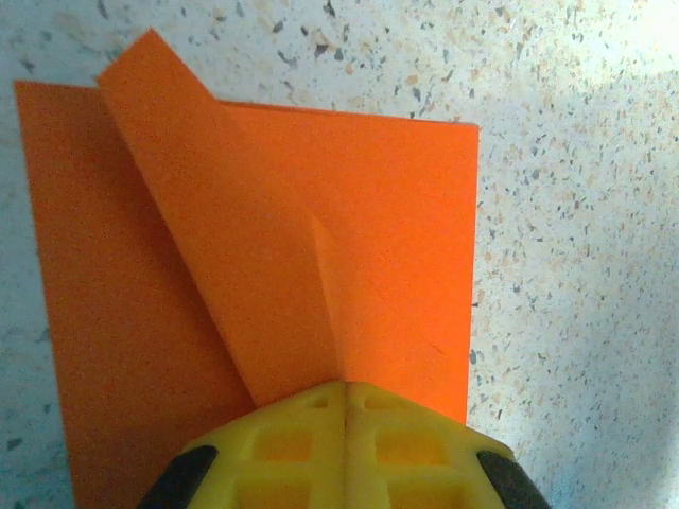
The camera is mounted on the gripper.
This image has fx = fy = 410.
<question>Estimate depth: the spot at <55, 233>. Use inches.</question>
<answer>2.3 inches</answer>
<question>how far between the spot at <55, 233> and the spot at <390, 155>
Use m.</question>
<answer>0.062 meters</answer>
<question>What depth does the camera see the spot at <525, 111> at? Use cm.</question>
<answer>11.7 centimeters</answer>
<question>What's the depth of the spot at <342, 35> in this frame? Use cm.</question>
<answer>8.0 centimeters</answer>
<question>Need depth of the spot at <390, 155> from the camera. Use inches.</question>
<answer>3.5 inches</answer>
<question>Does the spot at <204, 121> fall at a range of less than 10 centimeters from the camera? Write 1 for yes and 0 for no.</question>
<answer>1</answer>
